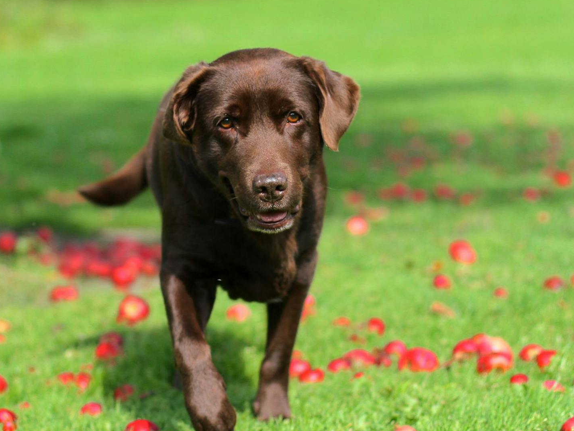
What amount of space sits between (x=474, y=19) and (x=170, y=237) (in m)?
31.1

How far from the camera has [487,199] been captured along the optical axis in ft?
29.2

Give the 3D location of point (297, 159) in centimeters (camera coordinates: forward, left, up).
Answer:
(374, -5, 25)

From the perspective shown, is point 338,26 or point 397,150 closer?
point 397,150

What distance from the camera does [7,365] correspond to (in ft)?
15.4

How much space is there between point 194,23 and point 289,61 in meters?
32.8

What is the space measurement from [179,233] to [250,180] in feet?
1.75

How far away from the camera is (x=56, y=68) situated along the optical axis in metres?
23.5

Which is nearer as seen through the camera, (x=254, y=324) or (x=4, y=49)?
(x=254, y=324)

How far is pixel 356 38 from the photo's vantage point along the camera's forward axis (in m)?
29.2

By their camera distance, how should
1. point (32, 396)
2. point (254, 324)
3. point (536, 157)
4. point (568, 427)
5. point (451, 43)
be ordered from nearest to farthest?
point (568, 427)
point (32, 396)
point (254, 324)
point (536, 157)
point (451, 43)

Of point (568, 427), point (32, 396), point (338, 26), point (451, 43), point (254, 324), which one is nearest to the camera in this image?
point (568, 427)

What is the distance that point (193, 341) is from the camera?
3545 millimetres

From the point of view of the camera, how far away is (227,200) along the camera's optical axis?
3793 millimetres

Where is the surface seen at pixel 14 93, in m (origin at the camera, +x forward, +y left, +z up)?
(18.74, 6.18, 2.77)

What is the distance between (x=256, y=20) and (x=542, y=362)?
32520 mm

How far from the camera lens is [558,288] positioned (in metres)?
5.62

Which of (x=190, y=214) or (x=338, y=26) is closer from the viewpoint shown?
(x=190, y=214)

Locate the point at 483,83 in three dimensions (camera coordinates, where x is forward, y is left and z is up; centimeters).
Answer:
(1885, -437, 295)

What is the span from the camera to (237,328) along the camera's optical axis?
5325 millimetres

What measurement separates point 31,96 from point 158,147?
48.1ft

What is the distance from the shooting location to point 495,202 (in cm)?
871

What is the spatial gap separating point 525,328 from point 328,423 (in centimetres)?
172
